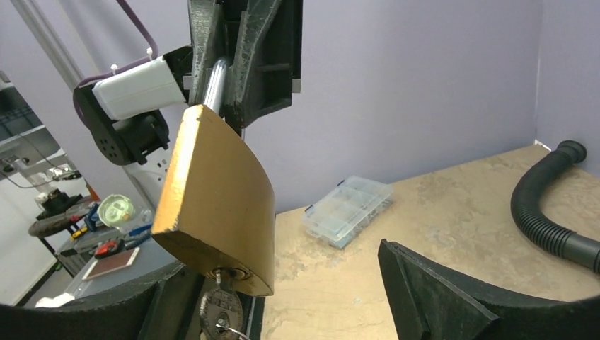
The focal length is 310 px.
- Give an estimate of the distance between the spot at pixel x=362, y=103 and the spot at pixel x=562, y=29. Report lengths in millimeters. Roughly is fine. Just the number.
= 423
- distance camera the spot at pixel x=562, y=29
Report lengths in millimeters. Roughly is fine. Just the number.
= 617
- Depth reading at the spot at pixel x=416, y=274 in millimeters? Roughly is fine. Just the number.
= 98
